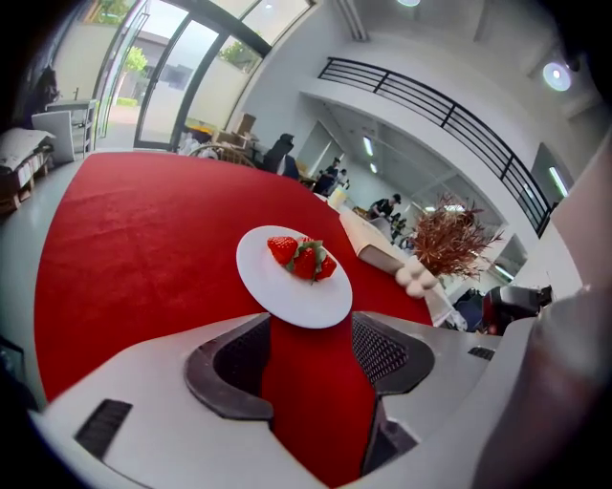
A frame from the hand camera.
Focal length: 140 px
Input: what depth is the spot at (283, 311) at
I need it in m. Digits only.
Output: 0.124
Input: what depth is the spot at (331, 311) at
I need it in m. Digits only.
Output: 0.146
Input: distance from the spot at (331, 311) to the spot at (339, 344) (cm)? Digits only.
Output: 3.6
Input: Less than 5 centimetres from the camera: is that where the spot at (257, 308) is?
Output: no
